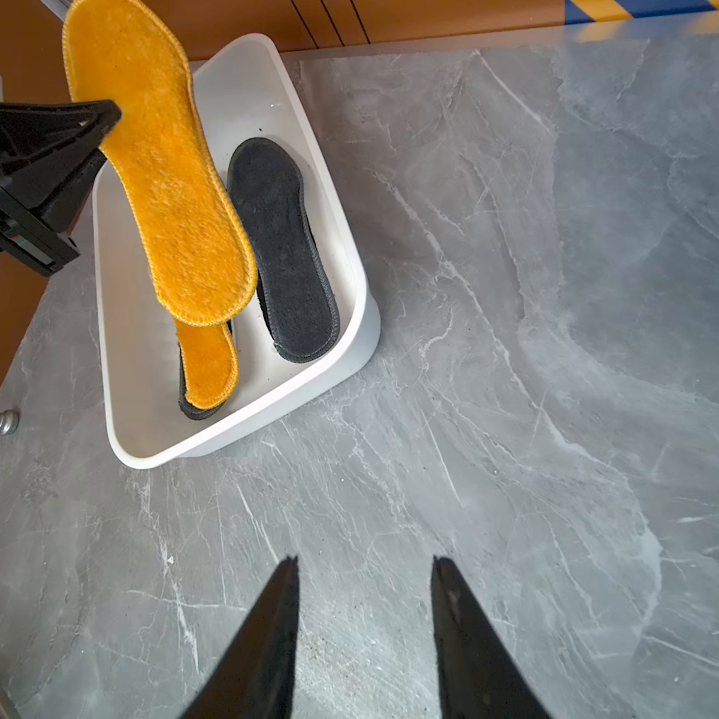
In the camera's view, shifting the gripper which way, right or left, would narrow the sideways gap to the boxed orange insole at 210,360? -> Left.
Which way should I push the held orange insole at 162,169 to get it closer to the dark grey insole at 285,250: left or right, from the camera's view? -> Right.
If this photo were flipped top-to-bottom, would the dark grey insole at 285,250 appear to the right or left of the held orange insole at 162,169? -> Right.
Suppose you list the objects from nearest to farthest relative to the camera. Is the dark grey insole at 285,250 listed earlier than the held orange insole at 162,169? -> No.
